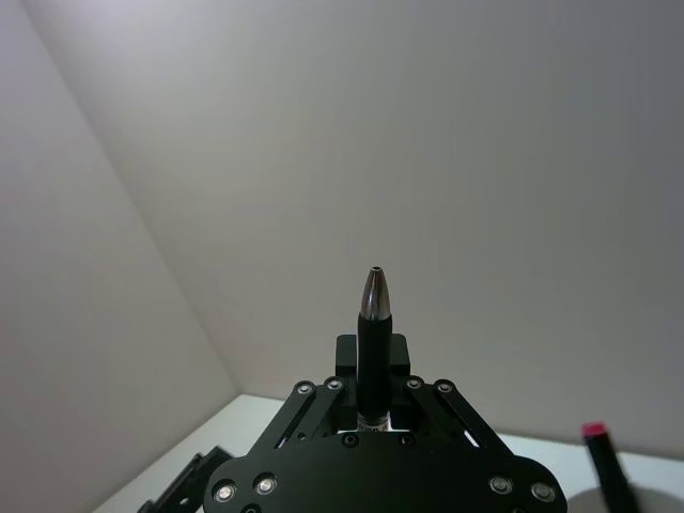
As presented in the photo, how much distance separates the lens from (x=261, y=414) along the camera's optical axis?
78.5 cm

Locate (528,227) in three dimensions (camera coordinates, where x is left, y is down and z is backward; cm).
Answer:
(-15.4, -2.4, -34.9)

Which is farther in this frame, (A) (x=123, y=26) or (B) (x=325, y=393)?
(A) (x=123, y=26)

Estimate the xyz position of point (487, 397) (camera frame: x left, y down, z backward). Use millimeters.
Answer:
(-161, 158, -468)

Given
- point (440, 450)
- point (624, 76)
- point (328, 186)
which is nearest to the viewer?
point (440, 450)

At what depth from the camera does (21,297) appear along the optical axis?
66.6 cm

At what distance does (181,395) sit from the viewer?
0.826m

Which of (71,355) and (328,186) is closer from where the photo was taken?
(328,186)

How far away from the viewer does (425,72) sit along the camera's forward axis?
345 mm

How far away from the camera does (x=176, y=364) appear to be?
2.721 feet

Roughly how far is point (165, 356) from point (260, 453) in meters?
0.785

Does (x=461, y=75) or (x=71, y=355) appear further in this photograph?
(x=71, y=355)

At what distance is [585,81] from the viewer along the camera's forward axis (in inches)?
10.91

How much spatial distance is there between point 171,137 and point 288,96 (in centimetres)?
27.9

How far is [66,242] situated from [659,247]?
82.4 cm

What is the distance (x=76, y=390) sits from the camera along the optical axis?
701 millimetres

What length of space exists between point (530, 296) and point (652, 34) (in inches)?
8.37

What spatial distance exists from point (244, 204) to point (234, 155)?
0.073 metres

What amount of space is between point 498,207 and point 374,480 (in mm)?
298

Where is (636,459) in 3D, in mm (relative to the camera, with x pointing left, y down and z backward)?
(-258, 179, -367)

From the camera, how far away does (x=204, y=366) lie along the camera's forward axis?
0.871 metres

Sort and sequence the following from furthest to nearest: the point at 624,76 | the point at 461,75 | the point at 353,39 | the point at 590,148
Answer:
the point at 353,39
the point at 461,75
the point at 590,148
the point at 624,76

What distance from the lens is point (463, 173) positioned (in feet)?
1.199
